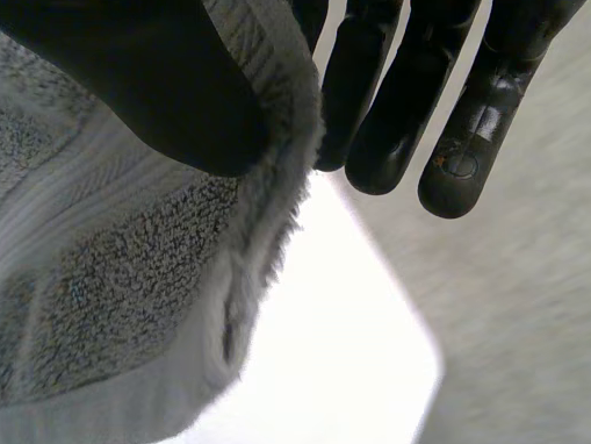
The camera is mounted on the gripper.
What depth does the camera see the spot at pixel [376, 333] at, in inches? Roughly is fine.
26 in
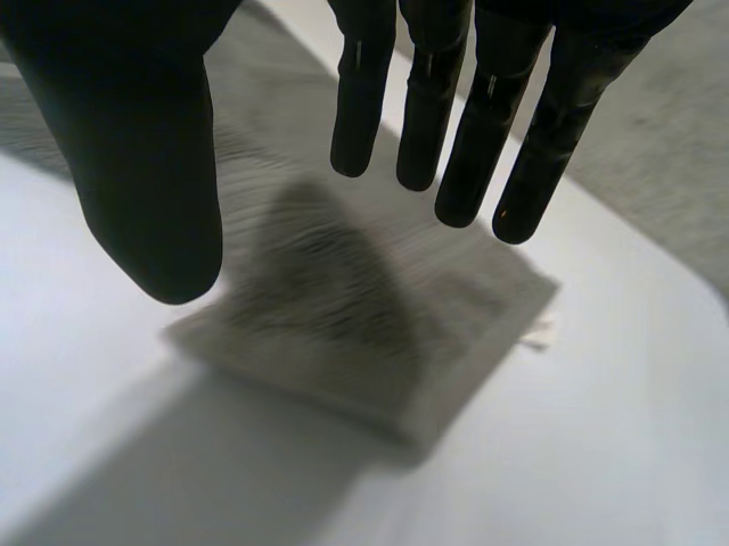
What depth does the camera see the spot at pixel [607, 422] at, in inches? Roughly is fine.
12 in
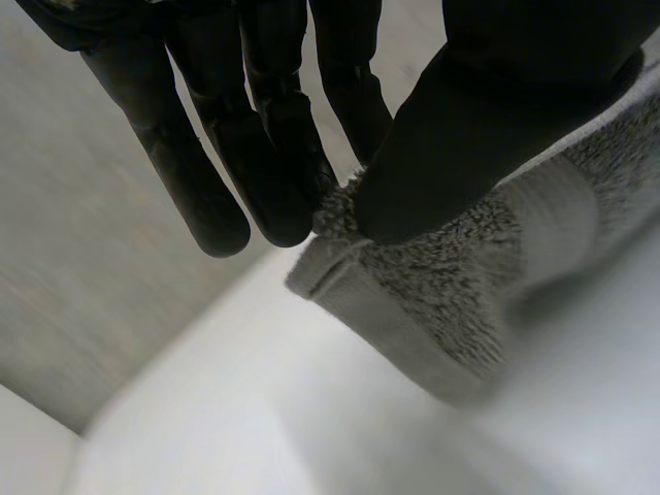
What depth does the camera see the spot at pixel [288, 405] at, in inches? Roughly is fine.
13 in
